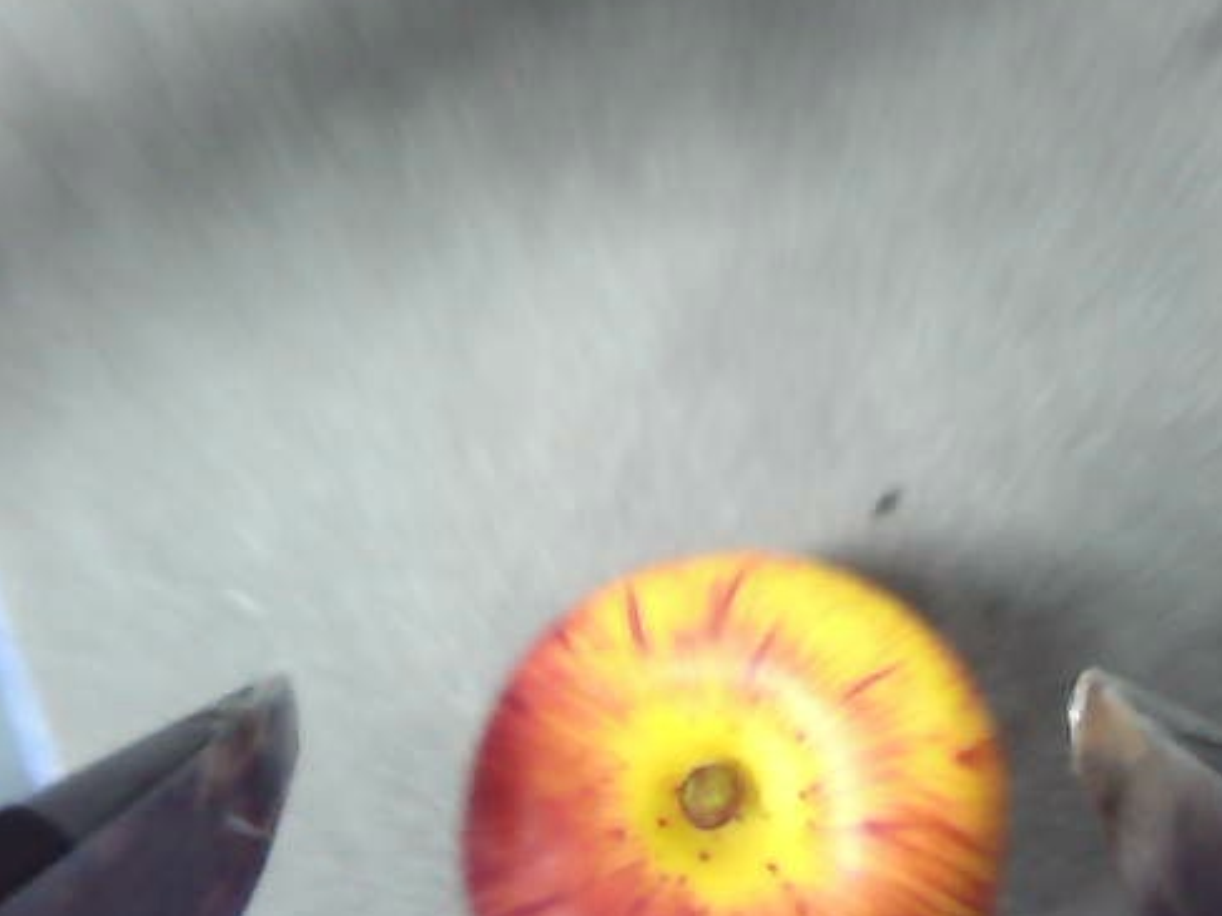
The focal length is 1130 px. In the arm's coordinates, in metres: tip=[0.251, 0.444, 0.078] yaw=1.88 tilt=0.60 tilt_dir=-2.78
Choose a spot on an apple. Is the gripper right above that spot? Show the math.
Apple: at (738, 791)
Going straight down, the gripper lands at: (693, 704)
Offset right in the picture ≈ 0.005 m
Offset up in the picture ≈ -0.009 m
Picture right, in the arm's axes = (cos(yaw), sin(yaw)) = (cos(1.88), sin(1.88)) = (-0.304, 0.953)
Picture up, in the arm's axes = (-sin(yaw), cos(yaw)) = (-0.953, -0.304)
Move = offset right × picture right + offset up × picture up = 0.005 × (-0.304, 0.953) + (-0.009) × (-0.953, -0.304) = (0.007, 0.008) m
New position = tip + move = (0.251, 0.444) + (0.007, 0.008) = (0.258, 0.452) m
Distance to move = √(0.007² + 0.008²) = 0.011 m
Lined up (within 0.02 m)? 0.011 < 0.02, so yes
